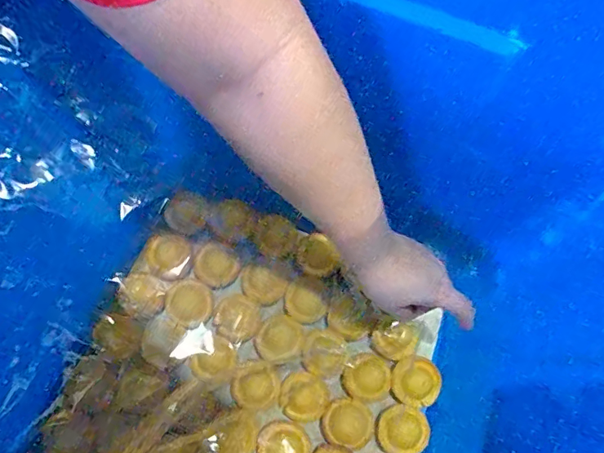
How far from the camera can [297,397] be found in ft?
1.924

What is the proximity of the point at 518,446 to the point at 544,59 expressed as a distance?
45.1 cm

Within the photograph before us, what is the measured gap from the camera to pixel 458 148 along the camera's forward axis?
456 mm

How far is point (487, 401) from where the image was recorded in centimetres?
59.9

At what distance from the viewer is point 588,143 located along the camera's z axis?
0.389 m

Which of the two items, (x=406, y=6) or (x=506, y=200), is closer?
(x=406, y=6)

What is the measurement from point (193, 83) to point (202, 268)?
338mm

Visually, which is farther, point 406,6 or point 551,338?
point 551,338

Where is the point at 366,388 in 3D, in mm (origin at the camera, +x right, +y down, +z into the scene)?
(82, 207, 587)

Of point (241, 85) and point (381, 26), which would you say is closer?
point (241, 85)

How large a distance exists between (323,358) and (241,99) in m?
0.389

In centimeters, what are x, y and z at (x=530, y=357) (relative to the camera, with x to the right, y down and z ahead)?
(26.4, 15.4, 55.7)

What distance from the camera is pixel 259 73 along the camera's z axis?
1.025ft

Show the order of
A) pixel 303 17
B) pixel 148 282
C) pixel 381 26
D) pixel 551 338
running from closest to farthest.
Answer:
pixel 303 17 → pixel 381 26 → pixel 551 338 → pixel 148 282

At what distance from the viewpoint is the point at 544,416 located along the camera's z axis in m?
0.546

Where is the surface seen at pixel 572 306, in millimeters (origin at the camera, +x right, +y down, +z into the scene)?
(278, 84, 503)

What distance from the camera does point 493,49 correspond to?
352 millimetres

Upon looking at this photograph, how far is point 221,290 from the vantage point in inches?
24.31

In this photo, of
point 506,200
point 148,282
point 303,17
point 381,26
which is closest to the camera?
point 303,17

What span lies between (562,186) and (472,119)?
0.101 metres

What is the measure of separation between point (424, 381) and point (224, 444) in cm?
26.7

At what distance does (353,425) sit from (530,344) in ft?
0.753

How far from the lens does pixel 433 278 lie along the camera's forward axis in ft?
1.557
